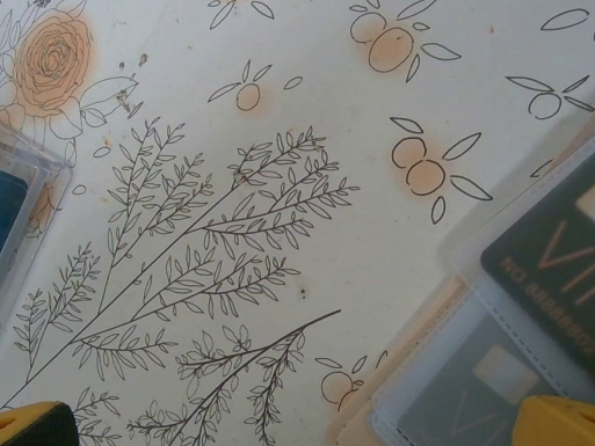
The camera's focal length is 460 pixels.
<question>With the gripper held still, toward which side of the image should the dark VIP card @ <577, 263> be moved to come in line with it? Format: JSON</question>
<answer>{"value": "left"}</answer>
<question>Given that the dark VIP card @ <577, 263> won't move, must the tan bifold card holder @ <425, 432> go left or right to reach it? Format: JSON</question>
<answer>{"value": "right"}</answer>
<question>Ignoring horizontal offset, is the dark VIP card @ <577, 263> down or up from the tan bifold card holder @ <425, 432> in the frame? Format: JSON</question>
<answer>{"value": "up"}</answer>
